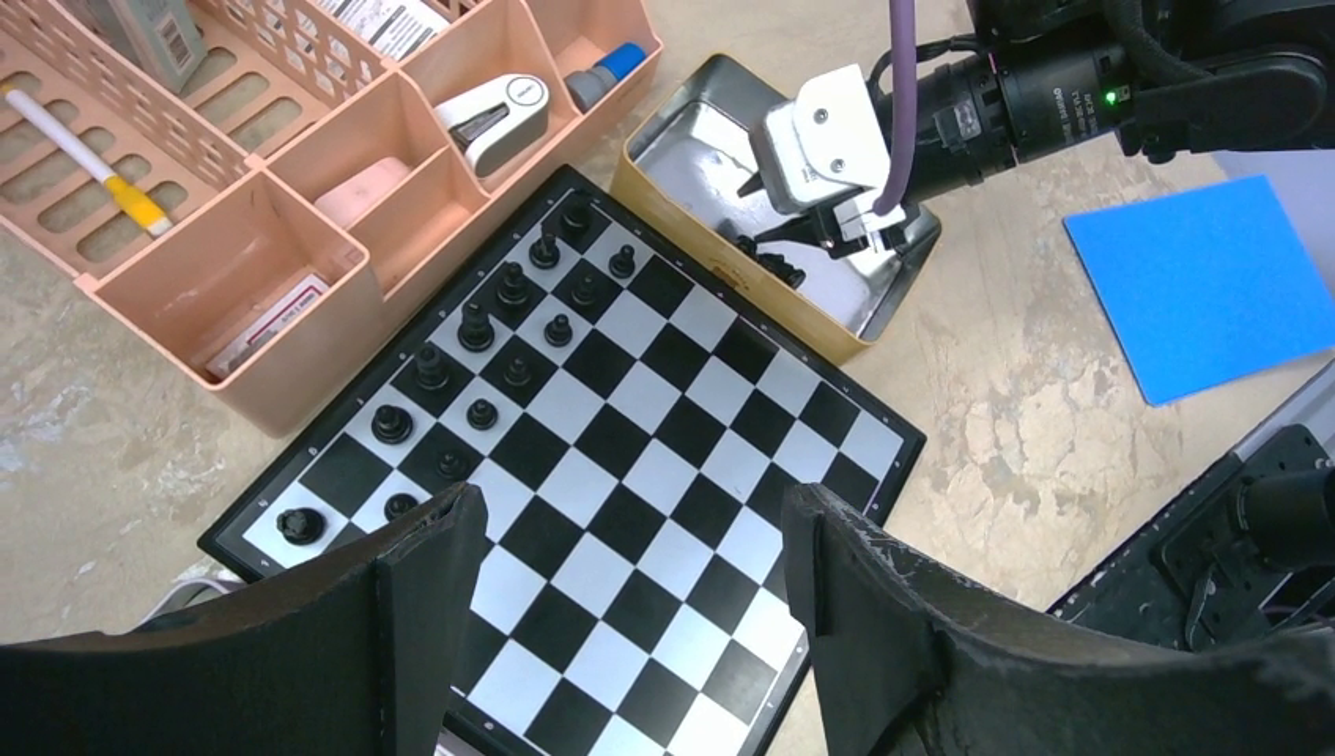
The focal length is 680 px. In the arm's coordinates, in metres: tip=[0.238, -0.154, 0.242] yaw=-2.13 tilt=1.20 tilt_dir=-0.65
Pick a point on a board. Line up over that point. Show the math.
Board: at (679, 413)
Where the gripper would land: (558, 578)
Gap right in the image ~ 0.062 m
Gap up in the image ~ 0.092 m
Image right, in the arm's axes = (cos(yaw), sin(yaw)) = (cos(-2.13), sin(-2.13)) = (-0.531, -0.848)
Image up, in the arm's axes = (-sin(yaw), cos(yaw)) = (0.848, -0.531)
Move = gap right * image right + gap up * image up = 0.062 * (-0.531, -0.848) + 0.092 * (0.848, -0.531) = (0.045, -0.101) m
New position = tip + move = (0.238, -0.154) + (0.045, -0.101) = (0.283, -0.255) m
Distance to move = sqrt(0.045**2 + (-0.101)**2) = 0.111 m
Lined up before moving (within 0.02 m)? 0.111 >= 0.02, so no
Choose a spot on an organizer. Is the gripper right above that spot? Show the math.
Organizer: at (293, 109)
Where the gripper would land: (558, 578)
Gap right in the image ~ -0.172 m
Gap up in the image ~ 0.257 m
Image right, in the arm's axes = (cos(yaw), sin(yaw)) = (cos(-2.13), sin(-2.13)) = (-0.531, -0.848)
Image up, in the arm's axes = (-sin(yaw), cos(yaw)) = (0.848, -0.531)
Move = gap right * image right + gap up * image up = -0.172 * (-0.531, -0.848) + 0.257 * (0.848, -0.531) = (0.309, 0.009) m
New position = tip + move = (0.238, -0.154) + (0.309, 0.009) = (0.547, -0.145) m
Distance to move = sqrt(0.309**2 + 0.009**2) = 0.309 m
Lined up (within 0.02 m)? 0.309 >= 0.02, so no
